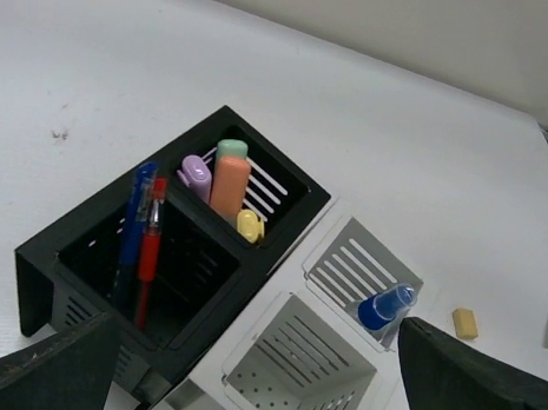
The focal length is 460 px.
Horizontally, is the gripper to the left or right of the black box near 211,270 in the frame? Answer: Right.
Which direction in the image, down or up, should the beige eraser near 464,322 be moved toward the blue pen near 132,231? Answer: Up.
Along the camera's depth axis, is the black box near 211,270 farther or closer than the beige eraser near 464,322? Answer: Closer.
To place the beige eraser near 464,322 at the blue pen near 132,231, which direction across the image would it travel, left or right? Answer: Left.
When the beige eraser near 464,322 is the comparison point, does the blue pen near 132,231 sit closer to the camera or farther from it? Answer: Closer.
